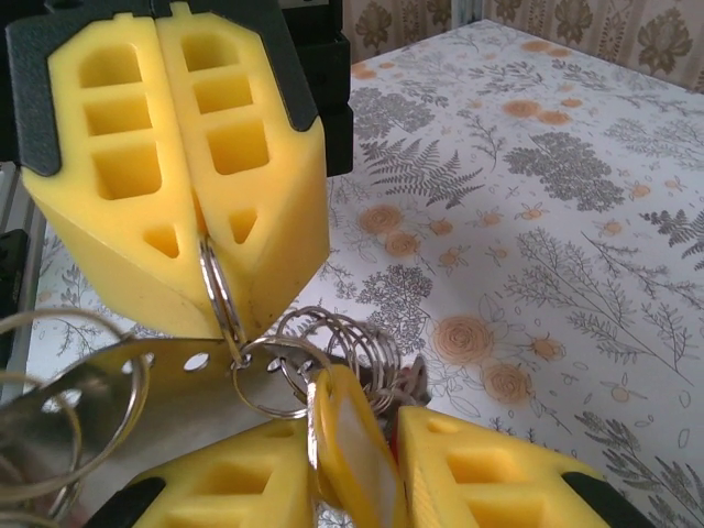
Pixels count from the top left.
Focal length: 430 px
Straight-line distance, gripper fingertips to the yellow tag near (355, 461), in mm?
15 mm
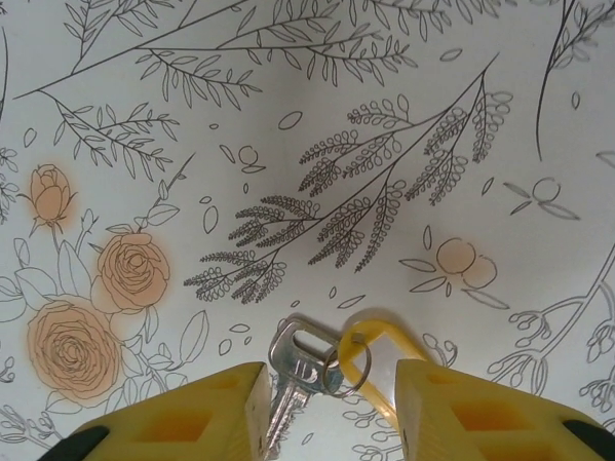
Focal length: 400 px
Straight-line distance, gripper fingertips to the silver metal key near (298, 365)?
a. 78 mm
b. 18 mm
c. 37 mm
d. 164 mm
c
